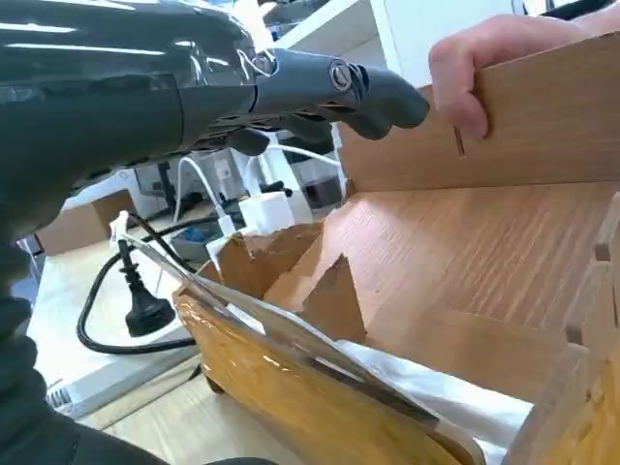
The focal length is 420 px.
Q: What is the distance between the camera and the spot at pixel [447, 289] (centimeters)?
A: It's roughly 18.5 centimeters from the lens.
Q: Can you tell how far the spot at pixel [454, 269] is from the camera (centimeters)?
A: The camera is 19.1 centimeters from the spot at pixel [454, 269].
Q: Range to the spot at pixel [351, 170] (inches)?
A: 12.0 inches from the camera.
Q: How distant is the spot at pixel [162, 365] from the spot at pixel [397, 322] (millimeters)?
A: ~202 millimeters
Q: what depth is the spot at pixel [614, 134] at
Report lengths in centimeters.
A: Estimated at 17.0 centimeters.
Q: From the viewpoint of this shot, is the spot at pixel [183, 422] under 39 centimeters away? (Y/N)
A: Y
